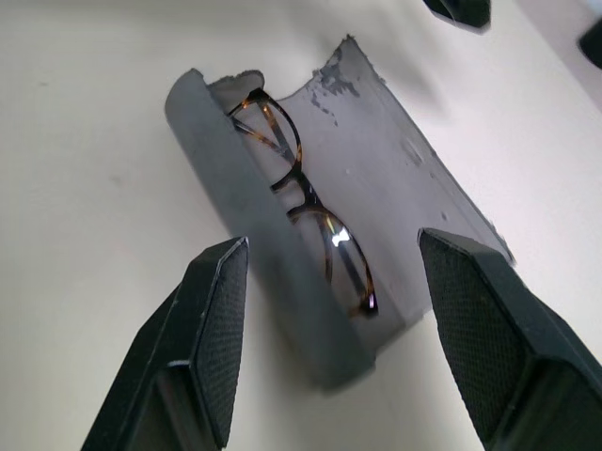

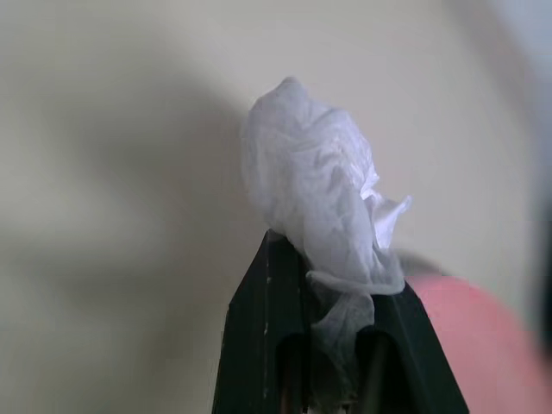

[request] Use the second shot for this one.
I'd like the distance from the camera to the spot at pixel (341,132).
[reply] 7.8 centimetres.
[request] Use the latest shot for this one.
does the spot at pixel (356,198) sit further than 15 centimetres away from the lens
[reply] No.
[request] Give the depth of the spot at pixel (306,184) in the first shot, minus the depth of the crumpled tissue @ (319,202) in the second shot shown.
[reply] 13.7 centimetres.
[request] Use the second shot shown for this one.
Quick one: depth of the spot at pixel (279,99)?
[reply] 8.1 centimetres.
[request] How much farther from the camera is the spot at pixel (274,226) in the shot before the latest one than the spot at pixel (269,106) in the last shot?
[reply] 7.1 centimetres.
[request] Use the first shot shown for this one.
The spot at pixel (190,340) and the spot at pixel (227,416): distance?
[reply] 2.4 centimetres.
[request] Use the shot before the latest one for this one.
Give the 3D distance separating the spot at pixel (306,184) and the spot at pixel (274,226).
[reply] 5.8 centimetres.
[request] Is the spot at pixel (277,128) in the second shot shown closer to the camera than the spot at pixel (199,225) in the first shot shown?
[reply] Yes.
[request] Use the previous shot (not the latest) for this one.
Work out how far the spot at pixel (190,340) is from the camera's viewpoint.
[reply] 6.1 centimetres.
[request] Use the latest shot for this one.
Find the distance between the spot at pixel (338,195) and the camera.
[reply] 6.6 centimetres.
